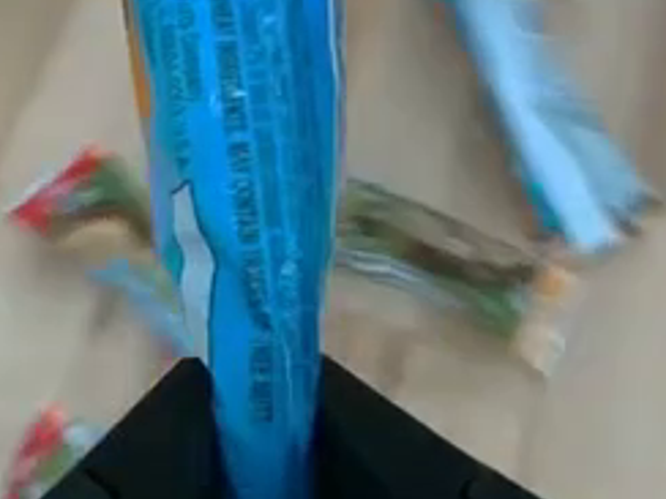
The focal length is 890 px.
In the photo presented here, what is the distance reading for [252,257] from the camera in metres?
0.088

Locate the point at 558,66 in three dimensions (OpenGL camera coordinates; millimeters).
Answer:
(82, 69, -350)

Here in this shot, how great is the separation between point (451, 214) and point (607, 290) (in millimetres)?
62

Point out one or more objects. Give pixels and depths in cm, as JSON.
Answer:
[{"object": "blue bar", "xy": [249, 336], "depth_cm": 8.7}]

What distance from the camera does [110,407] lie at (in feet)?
0.919

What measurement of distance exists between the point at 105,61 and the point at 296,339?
26.5 centimetres

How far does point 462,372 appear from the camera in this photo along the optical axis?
314 millimetres

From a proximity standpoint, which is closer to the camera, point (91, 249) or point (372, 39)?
point (91, 249)

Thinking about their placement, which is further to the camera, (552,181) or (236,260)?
(552,181)

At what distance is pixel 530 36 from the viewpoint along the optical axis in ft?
1.136

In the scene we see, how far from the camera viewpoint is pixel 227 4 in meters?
0.086

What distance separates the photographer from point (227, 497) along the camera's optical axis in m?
0.087

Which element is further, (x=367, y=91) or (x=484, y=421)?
(x=367, y=91)

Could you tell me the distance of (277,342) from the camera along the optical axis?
0.088 meters

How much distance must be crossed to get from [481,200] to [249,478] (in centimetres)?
26.4

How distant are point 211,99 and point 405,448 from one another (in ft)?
0.124

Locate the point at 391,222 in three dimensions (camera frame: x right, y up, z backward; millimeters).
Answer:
(18, 9, -305)

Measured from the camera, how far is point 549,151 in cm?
33.4
